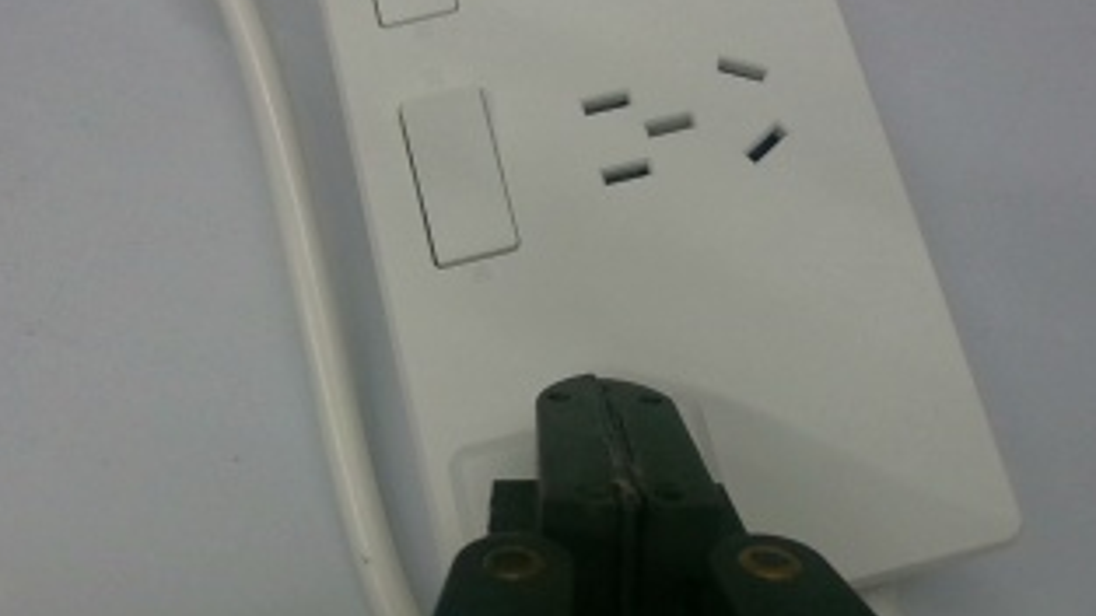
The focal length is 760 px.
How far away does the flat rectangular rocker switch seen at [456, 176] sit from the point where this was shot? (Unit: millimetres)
122 millimetres.
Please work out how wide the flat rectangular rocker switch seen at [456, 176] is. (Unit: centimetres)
1.3 centimetres.
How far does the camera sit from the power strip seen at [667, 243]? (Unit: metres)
0.118 metres.
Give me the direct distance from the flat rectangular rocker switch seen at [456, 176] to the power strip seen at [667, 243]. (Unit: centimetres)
3.5 centimetres.
